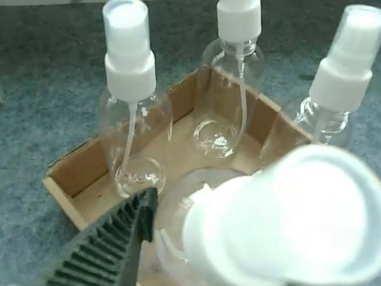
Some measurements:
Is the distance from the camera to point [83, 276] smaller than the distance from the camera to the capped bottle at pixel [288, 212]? No
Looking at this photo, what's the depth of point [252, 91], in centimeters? Approx. 19.8 centimeters
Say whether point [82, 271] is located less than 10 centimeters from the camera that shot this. Yes
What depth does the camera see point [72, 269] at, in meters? Approx. 0.078 meters
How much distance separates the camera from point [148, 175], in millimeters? Approx. 208 millimeters
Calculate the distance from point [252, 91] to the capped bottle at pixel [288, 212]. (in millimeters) Approx. 154 millimeters
